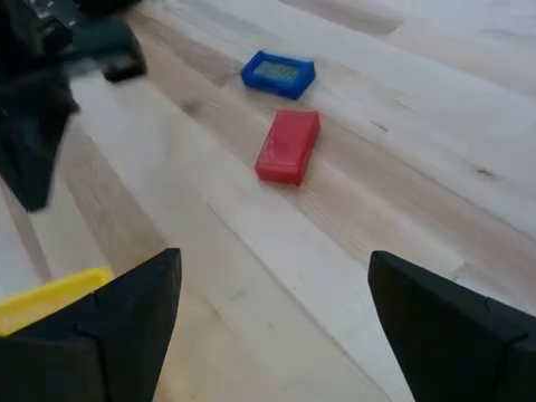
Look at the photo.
Measured at the fingertips, my distance to the red charger block at (x=280, y=165) is 0.166 m.
